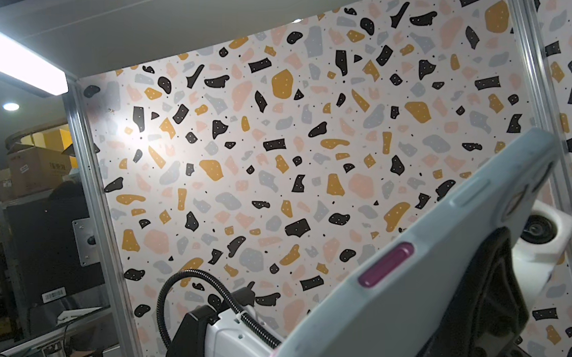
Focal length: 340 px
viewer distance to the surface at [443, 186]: 31.6 inches
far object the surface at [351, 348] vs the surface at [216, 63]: The surface at [216, 63]
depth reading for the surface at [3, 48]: 23.0 inches
